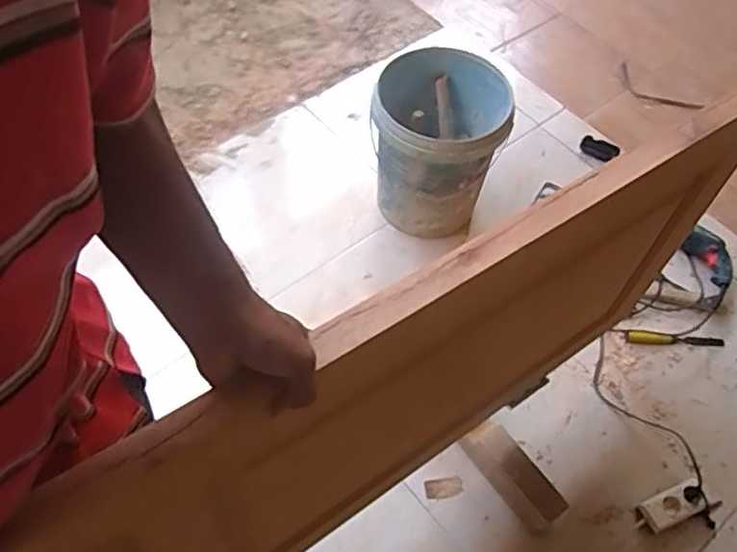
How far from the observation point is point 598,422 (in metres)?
1.412

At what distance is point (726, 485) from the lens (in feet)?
4.423

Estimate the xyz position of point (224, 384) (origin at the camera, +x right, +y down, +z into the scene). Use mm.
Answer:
(-118, 89, 529)

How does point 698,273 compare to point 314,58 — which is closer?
point 698,273

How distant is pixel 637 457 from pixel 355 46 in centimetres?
144.7

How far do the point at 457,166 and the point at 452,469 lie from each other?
0.646 metres

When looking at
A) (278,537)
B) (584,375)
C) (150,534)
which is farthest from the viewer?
(584,375)

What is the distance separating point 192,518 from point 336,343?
0.239m

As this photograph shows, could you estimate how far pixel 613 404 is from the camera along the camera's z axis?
1.434m

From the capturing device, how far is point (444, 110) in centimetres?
158.8

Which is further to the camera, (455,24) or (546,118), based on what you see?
(455,24)

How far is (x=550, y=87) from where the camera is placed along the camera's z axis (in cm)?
203.3

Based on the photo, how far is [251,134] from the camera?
1.789 metres

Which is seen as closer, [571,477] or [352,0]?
[571,477]

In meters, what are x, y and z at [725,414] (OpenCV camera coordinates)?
(0.801, 0.309, 1.440)

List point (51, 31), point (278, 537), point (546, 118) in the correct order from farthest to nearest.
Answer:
1. point (546, 118)
2. point (278, 537)
3. point (51, 31)

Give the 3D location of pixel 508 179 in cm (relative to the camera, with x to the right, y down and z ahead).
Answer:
(39.8, -27.5, 182.7)

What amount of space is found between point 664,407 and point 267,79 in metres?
1.398

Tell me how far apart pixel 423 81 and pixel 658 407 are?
3.057 feet

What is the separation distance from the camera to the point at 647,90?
6.712 feet

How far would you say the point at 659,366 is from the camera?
1482 mm

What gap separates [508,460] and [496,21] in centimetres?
152.3

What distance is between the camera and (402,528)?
4.139 feet
